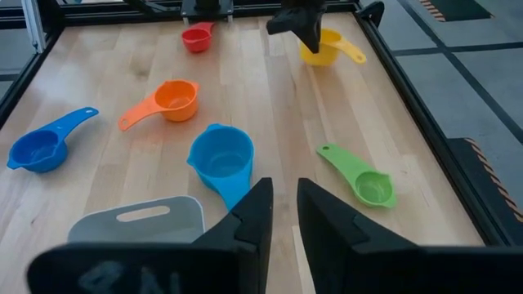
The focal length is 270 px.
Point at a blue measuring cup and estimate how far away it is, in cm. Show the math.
Pixel: (38, 150)
Edges: (46, 125), (63, 160)
Size in pixels = sqrt((63 - 46)**2 + (160 - 125)**2) = 39 px
Actual size ~ 6.2 cm
Distance from the camera = focal length * actual size / size in pixels = 270 * 6.2 / 39 = 42.9 cm
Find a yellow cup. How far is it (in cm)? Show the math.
Pixel: (335, 44)
Edges: (333, 30), (333, 62)
Size in pixels = 62 - 30 = 32 px
Actual size ~ 6.3 cm
Distance from the camera = focal length * actual size / size in pixels = 270 * 6.3 / 32 = 53.2 cm
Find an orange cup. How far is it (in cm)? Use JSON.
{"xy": [173, 100], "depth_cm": 47.1}
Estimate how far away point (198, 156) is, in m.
0.368
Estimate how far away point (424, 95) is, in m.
1.699
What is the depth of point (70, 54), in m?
0.579
